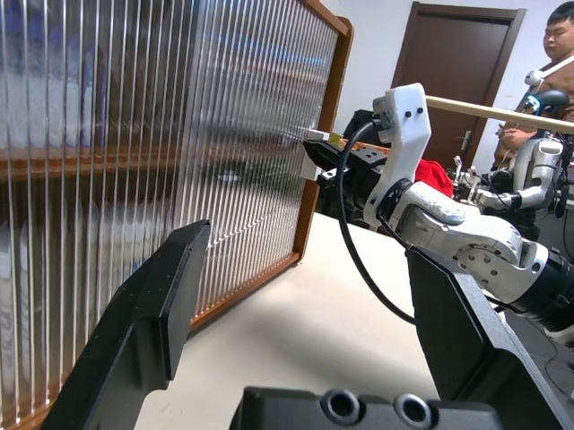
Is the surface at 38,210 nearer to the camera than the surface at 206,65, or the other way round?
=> The surface at 38,210.
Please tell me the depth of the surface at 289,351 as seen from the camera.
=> ~34.6 centimeters.
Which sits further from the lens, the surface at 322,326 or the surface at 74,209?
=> The surface at 322,326.
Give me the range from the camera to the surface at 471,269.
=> ~29.5 centimeters.
